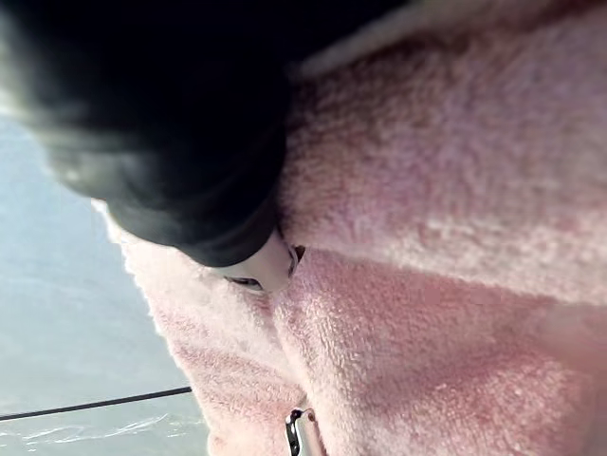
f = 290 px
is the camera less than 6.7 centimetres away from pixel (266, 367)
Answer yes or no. no
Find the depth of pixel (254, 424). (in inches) That's 5.9 inches.
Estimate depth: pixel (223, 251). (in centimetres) Around 8.5 centimetres.
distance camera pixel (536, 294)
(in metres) Approximately 0.094 metres.
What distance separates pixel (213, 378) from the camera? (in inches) Close to 5.9 inches.
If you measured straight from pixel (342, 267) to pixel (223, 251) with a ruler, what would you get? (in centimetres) Approximately 4.2 centimetres.
